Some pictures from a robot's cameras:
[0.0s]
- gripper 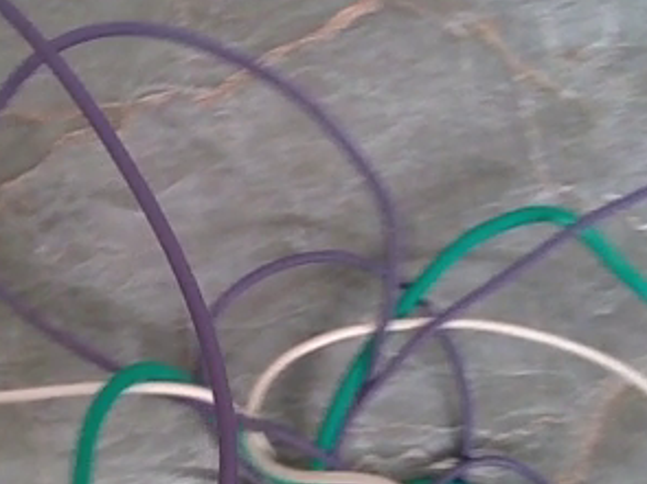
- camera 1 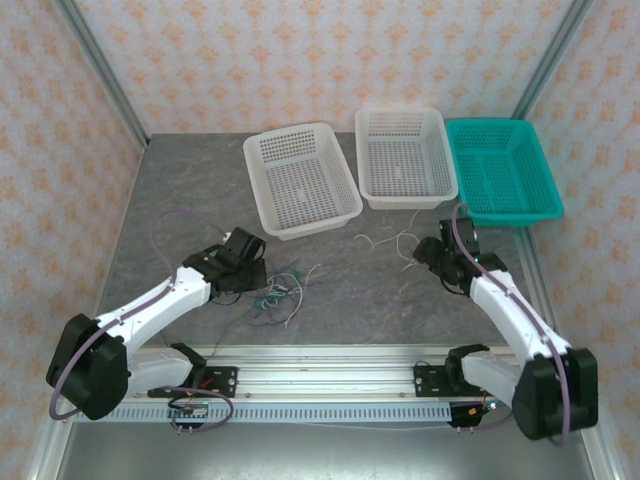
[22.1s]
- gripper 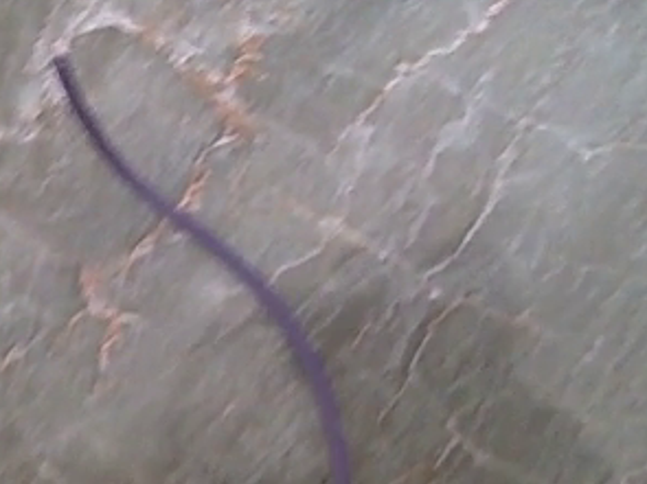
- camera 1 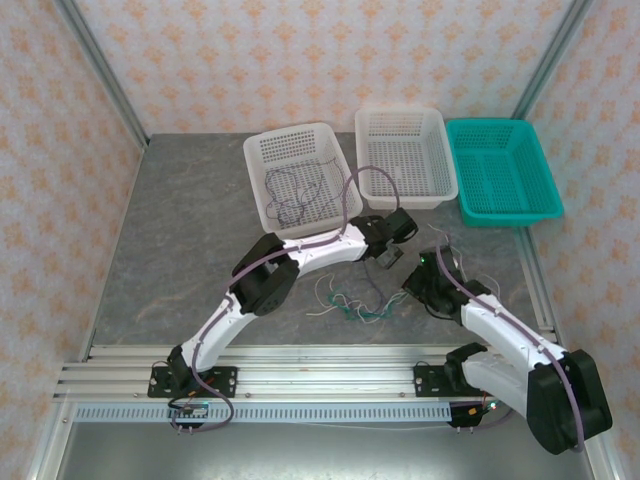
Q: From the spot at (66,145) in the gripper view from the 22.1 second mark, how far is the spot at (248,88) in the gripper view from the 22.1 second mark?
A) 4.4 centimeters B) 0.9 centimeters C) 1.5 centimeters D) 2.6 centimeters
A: D) 2.6 centimeters
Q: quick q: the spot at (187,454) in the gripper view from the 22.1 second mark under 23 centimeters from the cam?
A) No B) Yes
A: B) Yes
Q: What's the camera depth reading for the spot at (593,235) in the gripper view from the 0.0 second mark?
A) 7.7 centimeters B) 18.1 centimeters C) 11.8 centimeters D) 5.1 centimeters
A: B) 18.1 centimeters
